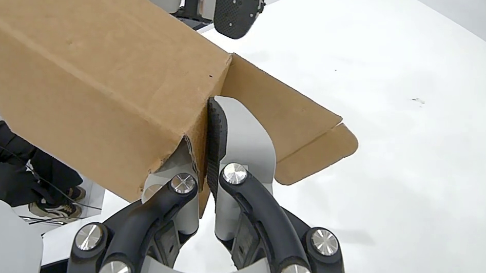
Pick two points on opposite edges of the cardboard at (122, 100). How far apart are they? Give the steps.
Real size ≈ 8.6 cm
Endpoints: (80, 171), (173, 18)
Size in the image = √((173 − 80)² + (171 − 18)²) = 179 px
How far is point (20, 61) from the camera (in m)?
0.078
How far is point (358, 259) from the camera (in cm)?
21.9
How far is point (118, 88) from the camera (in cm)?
8.1
